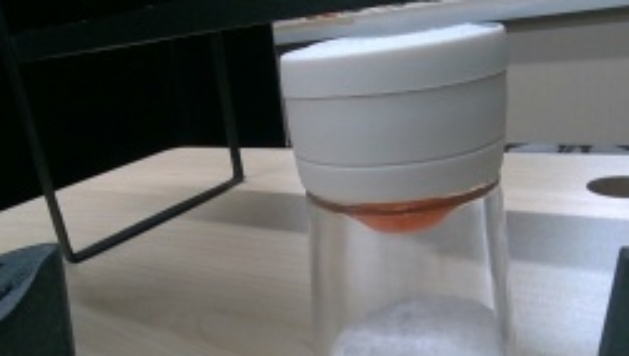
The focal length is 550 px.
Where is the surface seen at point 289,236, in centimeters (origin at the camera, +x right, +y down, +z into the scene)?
(-1.8, 4.2, 38.5)

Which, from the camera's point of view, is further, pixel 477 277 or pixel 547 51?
pixel 547 51

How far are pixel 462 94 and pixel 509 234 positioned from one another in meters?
0.25

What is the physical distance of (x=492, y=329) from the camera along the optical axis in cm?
14.7

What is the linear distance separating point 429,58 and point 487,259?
55 millimetres

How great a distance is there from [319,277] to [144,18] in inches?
7.30

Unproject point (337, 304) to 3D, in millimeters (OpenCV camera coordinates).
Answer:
(6, 35, 148)

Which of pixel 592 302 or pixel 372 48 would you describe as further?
pixel 592 302

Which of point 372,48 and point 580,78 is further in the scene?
point 580,78

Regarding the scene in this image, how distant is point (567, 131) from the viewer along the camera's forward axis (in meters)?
1.56

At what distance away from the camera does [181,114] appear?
5.478ft

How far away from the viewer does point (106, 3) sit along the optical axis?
1.56 meters

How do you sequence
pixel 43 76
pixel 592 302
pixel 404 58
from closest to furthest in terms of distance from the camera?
1. pixel 404 58
2. pixel 592 302
3. pixel 43 76

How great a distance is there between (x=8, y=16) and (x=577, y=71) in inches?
57.34

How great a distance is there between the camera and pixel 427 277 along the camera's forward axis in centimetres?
13.7

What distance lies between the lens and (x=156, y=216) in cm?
44.3

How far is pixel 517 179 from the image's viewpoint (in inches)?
17.70

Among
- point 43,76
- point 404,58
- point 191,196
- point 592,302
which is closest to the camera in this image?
point 404,58

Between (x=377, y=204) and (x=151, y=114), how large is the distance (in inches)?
62.88

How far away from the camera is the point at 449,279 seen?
5.44 inches

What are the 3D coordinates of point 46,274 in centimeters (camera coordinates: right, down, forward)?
(-4.2, 1.5, 8.1)

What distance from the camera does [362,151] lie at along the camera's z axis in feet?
0.41
